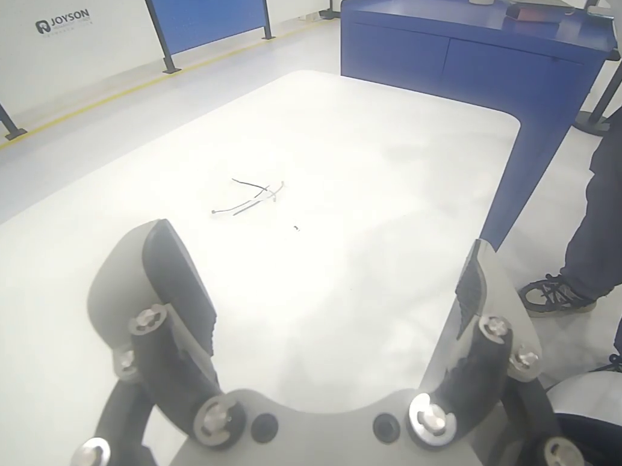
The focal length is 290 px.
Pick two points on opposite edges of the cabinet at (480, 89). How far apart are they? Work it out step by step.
Actual size ≈ 64.3 cm
Opposite edges: (342, 5), (562, 140)
Apparent size = sqrt((562 - 342)^2 + (140 - 5)^2) = 258 px
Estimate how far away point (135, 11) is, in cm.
238.2
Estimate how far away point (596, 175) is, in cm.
76.7
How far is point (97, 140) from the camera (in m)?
1.957
